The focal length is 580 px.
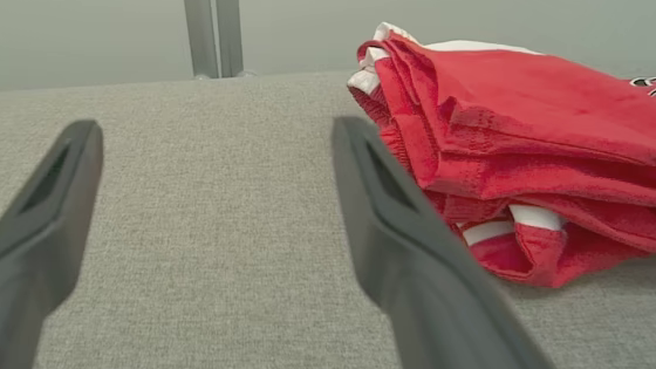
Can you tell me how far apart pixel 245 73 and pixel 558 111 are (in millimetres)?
562

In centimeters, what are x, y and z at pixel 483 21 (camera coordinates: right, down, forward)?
(20.8, -22.1, 82.2)

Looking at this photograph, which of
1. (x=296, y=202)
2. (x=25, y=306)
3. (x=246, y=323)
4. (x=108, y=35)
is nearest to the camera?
(x=25, y=306)

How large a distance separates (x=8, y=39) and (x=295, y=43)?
0.417m

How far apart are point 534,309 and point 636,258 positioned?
6.8 cm

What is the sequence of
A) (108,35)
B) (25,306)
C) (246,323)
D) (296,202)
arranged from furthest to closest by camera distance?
(108,35), (296,202), (246,323), (25,306)

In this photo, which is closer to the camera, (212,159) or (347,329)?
(347,329)

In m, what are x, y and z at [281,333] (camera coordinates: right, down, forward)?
(-0.022, 0.067, 0.279)

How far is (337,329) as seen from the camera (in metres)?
0.283

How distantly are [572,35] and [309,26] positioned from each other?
35.2cm

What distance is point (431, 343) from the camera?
0.076m

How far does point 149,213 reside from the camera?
1.106ft

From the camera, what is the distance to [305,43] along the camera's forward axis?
811 millimetres

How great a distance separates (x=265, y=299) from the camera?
0.961ft

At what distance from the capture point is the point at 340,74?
51.5 centimetres

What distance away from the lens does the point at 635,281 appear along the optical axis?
31.6 cm

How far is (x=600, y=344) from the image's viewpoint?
28.6 centimetres

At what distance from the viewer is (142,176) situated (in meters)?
0.367

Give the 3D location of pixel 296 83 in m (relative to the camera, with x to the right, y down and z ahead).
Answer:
(-0.025, -0.086, 0.502)

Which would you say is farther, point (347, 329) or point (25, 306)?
point (347, 329)

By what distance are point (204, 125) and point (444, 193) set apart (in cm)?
19.2

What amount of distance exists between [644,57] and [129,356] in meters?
0.816

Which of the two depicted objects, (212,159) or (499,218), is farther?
(212,159)
